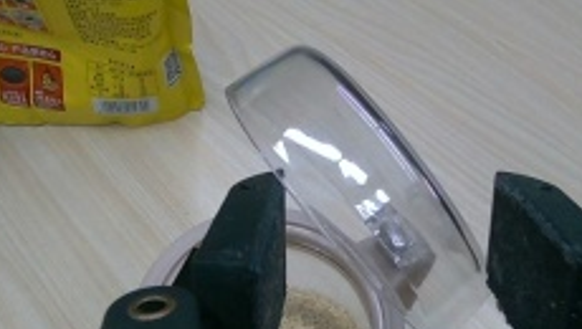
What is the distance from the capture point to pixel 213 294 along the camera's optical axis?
73mm

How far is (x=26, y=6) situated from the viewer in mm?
276

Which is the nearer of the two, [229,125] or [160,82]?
[160,82]

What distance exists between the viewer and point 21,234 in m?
0.28

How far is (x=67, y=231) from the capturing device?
0.932 ft

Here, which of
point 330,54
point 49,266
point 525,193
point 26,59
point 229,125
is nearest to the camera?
point 525,193

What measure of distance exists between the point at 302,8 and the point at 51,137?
204 mm

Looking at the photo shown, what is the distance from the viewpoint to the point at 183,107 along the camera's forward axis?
0.34 m

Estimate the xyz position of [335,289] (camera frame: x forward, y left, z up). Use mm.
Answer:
(186, -15, -43)

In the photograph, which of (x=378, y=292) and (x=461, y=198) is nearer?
(x=378, y=292)

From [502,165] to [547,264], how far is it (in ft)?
0.90

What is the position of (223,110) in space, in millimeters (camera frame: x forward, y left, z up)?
(347, 40, 34)

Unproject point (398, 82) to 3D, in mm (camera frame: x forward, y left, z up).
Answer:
(378, -75, 57)

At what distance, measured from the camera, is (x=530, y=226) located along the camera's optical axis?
0.08 metres

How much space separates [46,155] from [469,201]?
0.785 feet

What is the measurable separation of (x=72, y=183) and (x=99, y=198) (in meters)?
0.02

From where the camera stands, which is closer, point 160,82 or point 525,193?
point 525,193

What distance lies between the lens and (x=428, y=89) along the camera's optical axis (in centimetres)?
37.6

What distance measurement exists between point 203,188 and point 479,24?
26.7cm

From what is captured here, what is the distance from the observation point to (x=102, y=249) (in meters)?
0.28

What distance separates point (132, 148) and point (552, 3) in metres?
0.37

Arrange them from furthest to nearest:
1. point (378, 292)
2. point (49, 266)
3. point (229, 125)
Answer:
point (229, 125), point (49, 266), point (378, 292)

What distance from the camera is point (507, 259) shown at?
9.2cm
